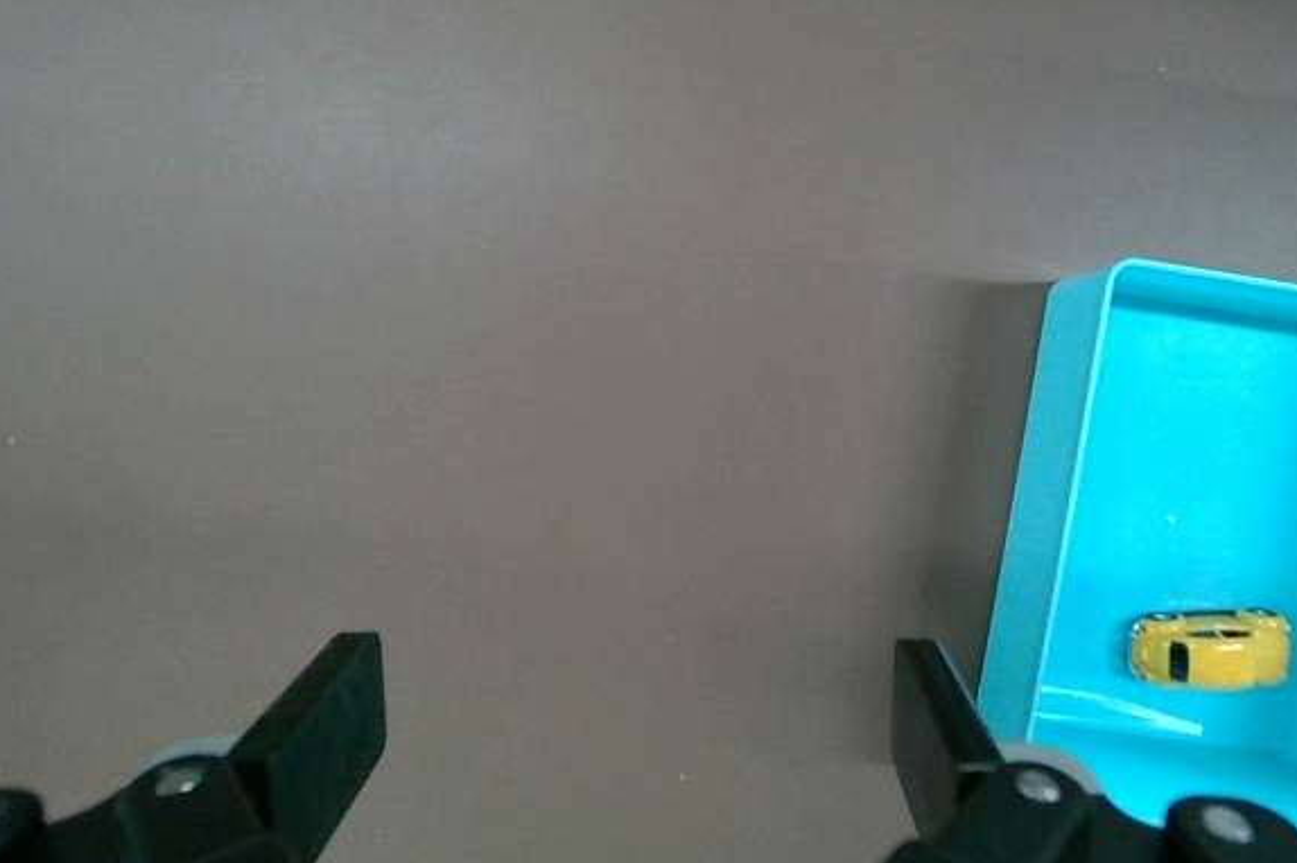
1. how far apart the bin near (1060, 473) and the car near (1207, 651)
Options: 32.9 centimetres | 9.8 centimetres | 60.3 centimetres | 18.0 centimetres
18.0 centimetres
2. So how long's the car?
Options: 10.4 centimetres | 2.8 centimetres | 5.4 centimetres
10.4 centimetres
3. Teleop here, how wide is the car so I can set the jaws?
Options: 14.4 centimetres | 2.8 centimetres | 4.9 centimetres | 8.4 centimetres
4.9 centimetres
